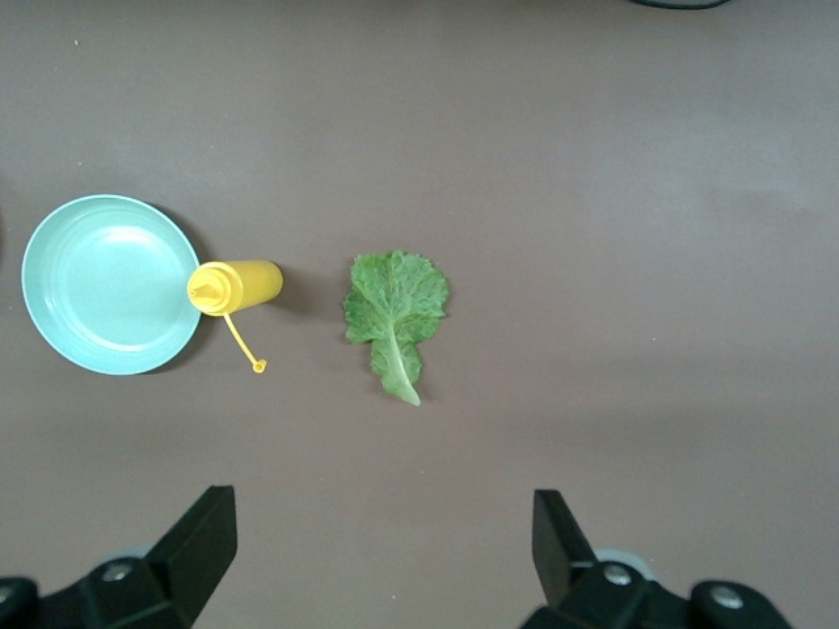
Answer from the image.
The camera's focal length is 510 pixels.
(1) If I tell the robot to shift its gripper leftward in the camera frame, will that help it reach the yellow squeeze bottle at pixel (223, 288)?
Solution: yes
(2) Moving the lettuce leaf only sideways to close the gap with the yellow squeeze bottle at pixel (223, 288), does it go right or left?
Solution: left
